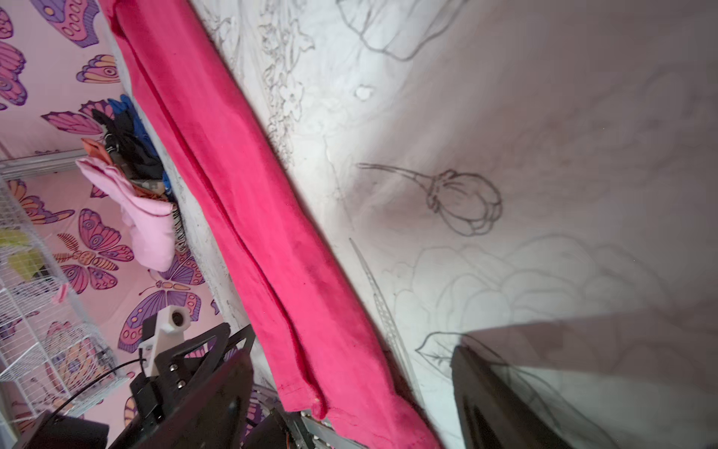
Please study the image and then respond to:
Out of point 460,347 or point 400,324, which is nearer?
point 460,347

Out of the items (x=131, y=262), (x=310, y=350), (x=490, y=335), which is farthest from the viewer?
(x=131, y=262)

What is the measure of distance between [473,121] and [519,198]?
0.073 ft

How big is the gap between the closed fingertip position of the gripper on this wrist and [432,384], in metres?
0.047

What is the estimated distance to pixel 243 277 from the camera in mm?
264

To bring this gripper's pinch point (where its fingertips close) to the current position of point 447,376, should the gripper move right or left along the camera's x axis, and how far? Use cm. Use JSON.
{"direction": "right", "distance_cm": 4.0}

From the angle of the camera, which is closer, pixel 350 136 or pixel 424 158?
pixel 424 158

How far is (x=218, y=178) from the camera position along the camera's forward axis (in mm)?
214

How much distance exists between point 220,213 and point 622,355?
251 millimetres

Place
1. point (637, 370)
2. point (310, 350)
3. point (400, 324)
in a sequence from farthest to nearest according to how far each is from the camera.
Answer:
point (310, 350), point (400, 324), point (637, 370)

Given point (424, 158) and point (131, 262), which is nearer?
point (424, 158)

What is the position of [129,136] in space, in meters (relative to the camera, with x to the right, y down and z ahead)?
(-0.460, -0.163, 0.518)

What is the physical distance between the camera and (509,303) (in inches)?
3.02

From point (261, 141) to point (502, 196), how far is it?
0.420 feet

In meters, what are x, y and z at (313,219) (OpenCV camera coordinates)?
(-0.023, -0.001, 0.146)

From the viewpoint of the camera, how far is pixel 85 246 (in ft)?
2.011

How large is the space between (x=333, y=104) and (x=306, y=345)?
177 millimetres

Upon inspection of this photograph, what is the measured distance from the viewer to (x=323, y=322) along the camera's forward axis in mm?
159

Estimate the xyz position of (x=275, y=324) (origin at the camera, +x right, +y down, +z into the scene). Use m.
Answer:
(-0.073, 0.090, 0.235)

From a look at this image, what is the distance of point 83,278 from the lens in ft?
1.940

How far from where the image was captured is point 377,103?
8.7 cm

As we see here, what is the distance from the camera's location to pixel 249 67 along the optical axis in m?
0.140

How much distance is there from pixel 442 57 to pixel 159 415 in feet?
1.246

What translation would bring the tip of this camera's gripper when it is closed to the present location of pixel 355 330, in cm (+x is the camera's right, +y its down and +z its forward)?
(0.0, 0.4, 3.9)

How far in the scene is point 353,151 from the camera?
0.338ft

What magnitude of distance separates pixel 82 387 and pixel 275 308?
2.056ft

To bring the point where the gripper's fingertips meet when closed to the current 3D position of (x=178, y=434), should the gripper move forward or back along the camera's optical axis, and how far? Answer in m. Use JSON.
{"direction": "back", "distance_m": 0.035}
